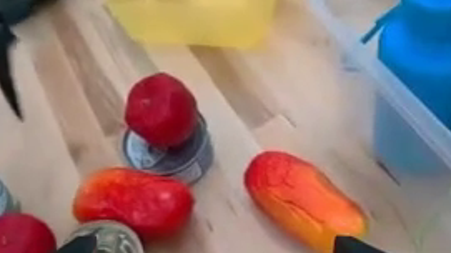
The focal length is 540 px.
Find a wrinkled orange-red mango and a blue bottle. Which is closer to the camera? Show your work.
Wrinkled orange-red mango: pixel (293, 193), depth: about 43.6 cm
Blue bottle: pixel (435, 45), depth: about 35.8 cm
Comparison: 35.8 < 43.6
Closer to the camera: blue bottle
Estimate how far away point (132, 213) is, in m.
0.48
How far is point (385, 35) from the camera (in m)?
0.39
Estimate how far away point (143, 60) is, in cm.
64.4
